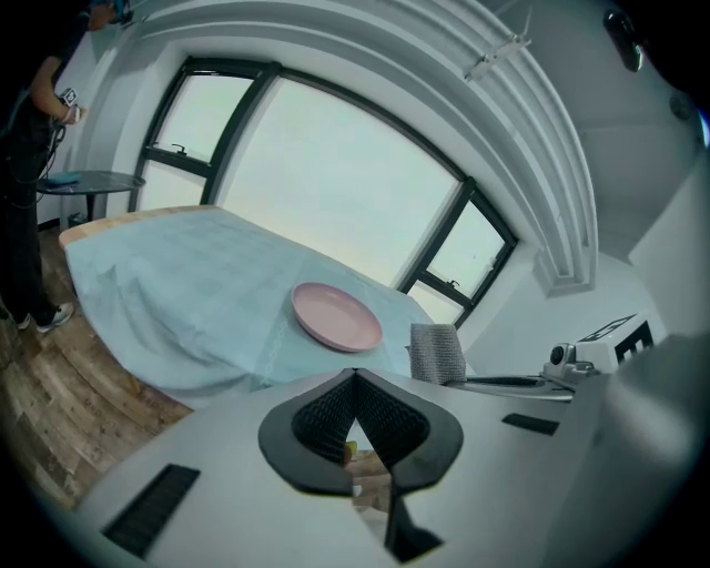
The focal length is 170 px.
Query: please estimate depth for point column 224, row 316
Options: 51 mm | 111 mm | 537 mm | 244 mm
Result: 244 mm
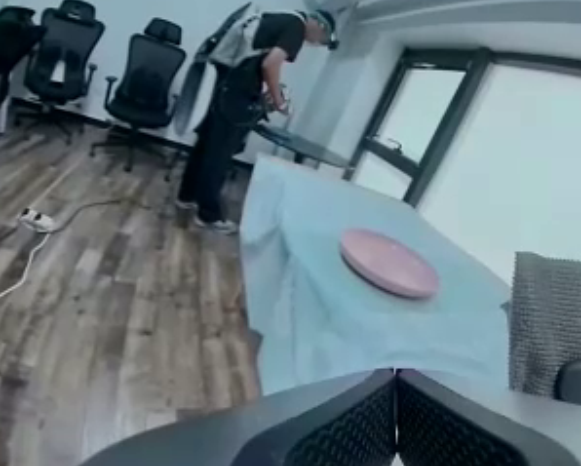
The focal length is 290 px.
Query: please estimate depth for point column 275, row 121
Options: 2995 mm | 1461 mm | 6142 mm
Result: 2995 mm
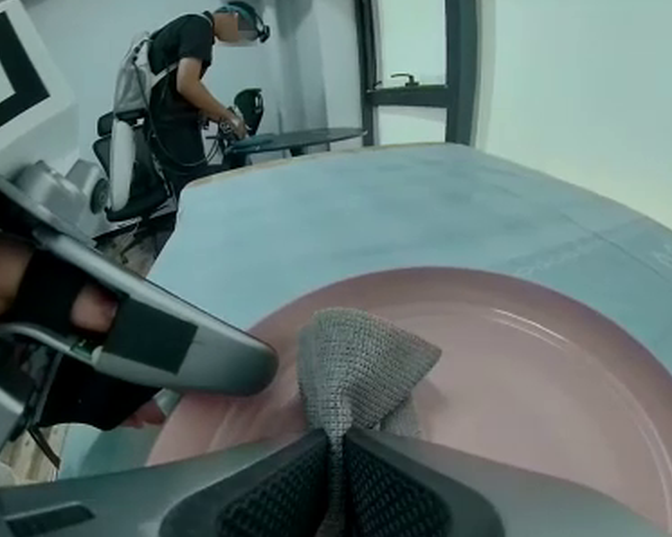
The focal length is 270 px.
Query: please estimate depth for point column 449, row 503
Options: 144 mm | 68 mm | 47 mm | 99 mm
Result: 47 mm
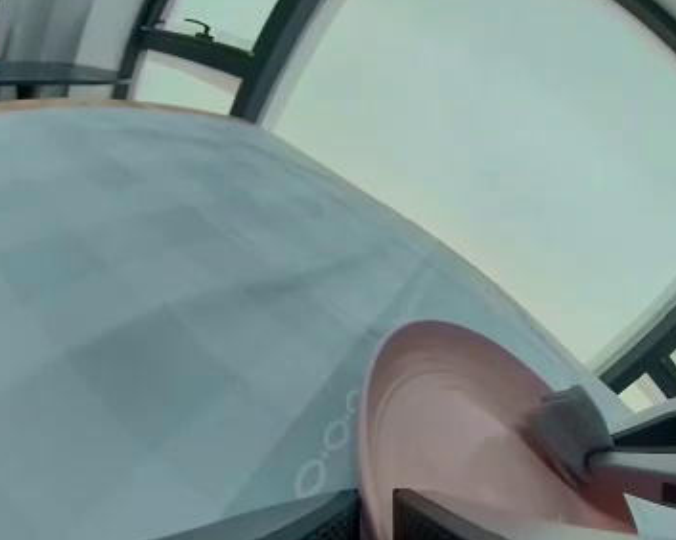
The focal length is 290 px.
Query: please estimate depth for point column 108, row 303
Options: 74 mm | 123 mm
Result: 123 mm
